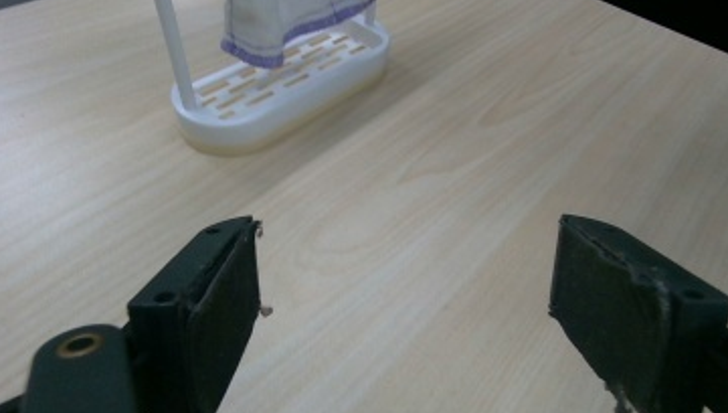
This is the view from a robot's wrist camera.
Tell me if the surface at [544, 225] is nearer to the camera than 40 centimetres.
yes
How far away does the surface at [229, 215] sit from the point where this was shot?
approx. 24 centimetres
What is the Euclidean distance between the surface at [710, 310] and the surface at [567, 41]?
approx. 40 centimetres
What's the difference between how far the surface at [393, 254] is and how far the surface at [300, 387] is from the camera?
approx. 5 centimetres
Distance of the surface at [510, 21] from the lens?
approx. 41 centimetres
What depth would a depth sensor at the camera report for the surface at [567, 41]?
approx. 40 centimetres
Estimate the distance that separates the surface at [229, 215] and the surface at [300, 387].
approx. 10 centimetres
